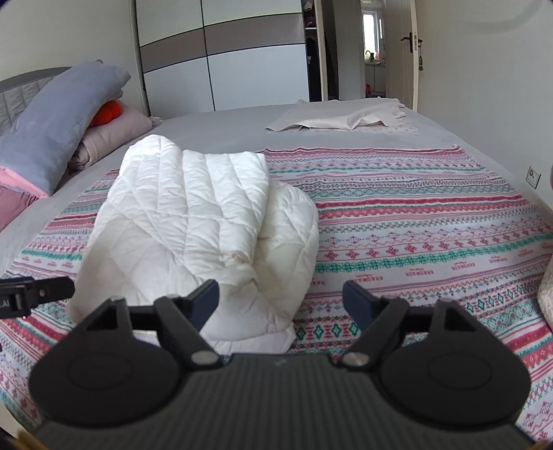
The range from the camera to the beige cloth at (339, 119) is 83.5 centimeters.
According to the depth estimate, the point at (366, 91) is 360.7 centimeters from the camera.
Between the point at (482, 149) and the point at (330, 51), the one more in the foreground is the point at (482, 149).
